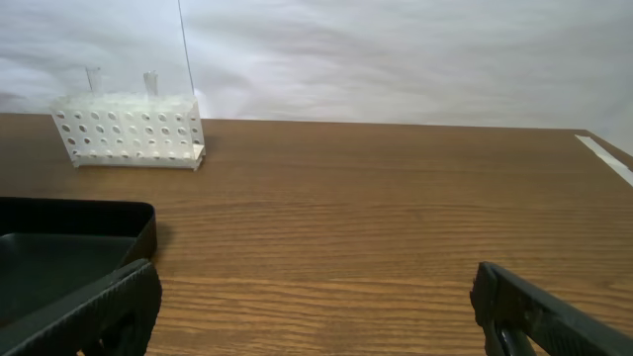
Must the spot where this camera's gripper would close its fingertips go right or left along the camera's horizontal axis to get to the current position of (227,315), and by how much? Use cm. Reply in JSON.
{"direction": "left", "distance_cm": 7.4}

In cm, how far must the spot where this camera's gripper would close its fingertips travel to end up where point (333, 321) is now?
19.6

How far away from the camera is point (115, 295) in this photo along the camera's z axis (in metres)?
0.080

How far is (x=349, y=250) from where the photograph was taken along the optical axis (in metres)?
0.345

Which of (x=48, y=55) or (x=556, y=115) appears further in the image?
(x=556, y=115)

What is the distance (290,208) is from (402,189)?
0.157m

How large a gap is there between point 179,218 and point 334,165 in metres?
0.230

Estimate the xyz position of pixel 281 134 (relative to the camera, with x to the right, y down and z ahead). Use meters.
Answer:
(-0.060, -0.082, 0.575)

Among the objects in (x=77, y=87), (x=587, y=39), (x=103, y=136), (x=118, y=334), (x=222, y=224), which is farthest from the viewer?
(x=77, y=87)

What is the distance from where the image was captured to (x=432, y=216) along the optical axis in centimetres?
39.9

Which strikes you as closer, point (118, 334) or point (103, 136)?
point (118, 334)

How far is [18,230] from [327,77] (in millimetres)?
480

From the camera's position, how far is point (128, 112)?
16.93 inches

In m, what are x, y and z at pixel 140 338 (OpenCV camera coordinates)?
(-0.048, 0.044, 0.089)

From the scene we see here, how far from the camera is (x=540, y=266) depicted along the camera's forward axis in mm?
335

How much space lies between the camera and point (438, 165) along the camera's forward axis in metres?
0.503

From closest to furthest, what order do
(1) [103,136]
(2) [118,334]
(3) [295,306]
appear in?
(2) [118,334], (3) [295,306], (1) [103,136]

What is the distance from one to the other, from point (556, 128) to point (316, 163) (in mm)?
504

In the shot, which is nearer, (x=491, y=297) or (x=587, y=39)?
(x=491, y=297)

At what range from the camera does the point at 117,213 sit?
328 millimetres

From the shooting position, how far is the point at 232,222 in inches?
14.78

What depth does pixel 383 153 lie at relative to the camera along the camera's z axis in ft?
1.731

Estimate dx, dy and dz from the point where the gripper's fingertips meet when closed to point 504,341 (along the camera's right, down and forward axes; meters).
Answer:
(0.049, 0.011, -0.016)

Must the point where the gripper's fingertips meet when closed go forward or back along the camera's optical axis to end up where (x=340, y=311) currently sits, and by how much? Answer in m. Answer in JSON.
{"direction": "forward", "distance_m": 0.183}

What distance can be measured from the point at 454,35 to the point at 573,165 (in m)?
0.287

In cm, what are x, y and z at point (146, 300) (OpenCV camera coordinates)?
(-4.8, 3.4, 9.2)

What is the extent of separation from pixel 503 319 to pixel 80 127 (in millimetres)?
529
